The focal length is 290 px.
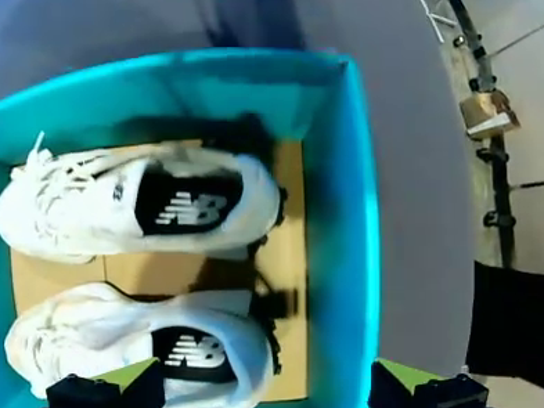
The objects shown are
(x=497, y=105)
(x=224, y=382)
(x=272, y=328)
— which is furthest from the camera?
(x=497, y=105)

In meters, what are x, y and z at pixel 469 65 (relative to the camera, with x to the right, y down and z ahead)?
(1.167, -0.894, 1.325)

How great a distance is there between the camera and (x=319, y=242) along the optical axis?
0.819ft

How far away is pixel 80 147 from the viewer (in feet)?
0.852

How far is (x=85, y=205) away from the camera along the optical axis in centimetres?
17.7

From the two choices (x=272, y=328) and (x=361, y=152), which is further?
(x=272, y=328)

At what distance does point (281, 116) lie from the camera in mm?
245

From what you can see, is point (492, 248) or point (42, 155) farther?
point (492, 248)

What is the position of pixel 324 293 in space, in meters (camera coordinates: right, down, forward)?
(0.044, 0.074, 0.231)

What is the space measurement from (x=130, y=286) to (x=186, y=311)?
0.342 ft

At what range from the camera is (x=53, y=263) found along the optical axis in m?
0.253

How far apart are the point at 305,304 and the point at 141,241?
17.5 centimetres

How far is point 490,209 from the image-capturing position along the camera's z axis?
3.966 feet

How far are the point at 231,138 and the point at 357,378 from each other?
0.792 feet

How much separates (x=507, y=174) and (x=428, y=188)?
1282mm

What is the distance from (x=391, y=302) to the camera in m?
0.302

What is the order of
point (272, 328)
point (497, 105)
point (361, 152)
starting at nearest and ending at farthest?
1. point (361, 152)
2. point (272, 328)
3. point (497, 105)

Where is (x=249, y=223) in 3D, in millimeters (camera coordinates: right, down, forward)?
(-14, 12, 179)

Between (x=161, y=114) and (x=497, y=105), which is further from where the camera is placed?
(x=497, y=105)

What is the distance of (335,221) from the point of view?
0.210 m

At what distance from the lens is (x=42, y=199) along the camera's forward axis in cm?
18.4

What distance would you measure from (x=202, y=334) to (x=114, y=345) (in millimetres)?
85

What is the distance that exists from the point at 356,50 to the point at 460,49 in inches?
64.26
